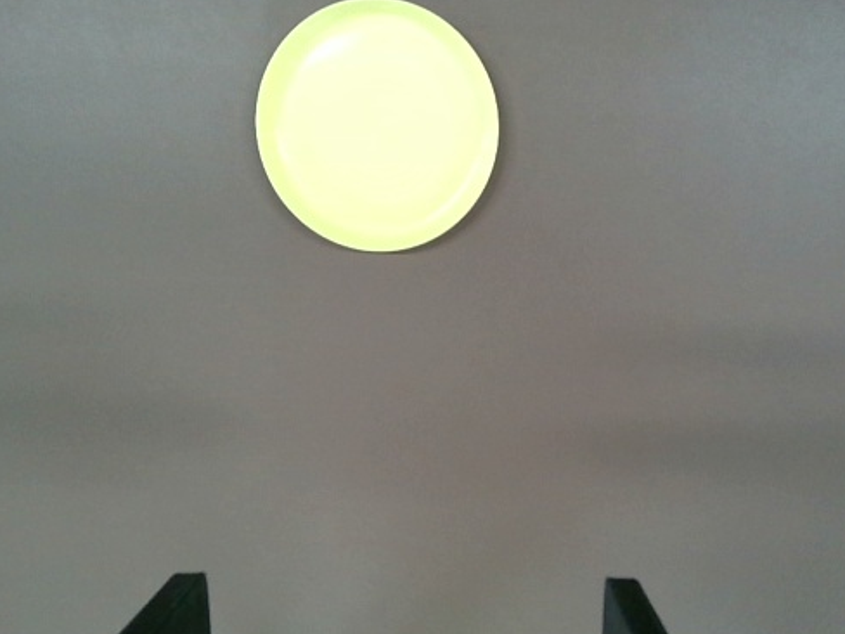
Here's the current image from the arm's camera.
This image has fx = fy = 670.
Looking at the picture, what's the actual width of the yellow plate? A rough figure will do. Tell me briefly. Width-wise, the yellow plate comes in at 19 centimeters.
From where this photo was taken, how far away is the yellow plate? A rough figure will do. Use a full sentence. The photo places the yellow plate at a depth of 52 centimeters.
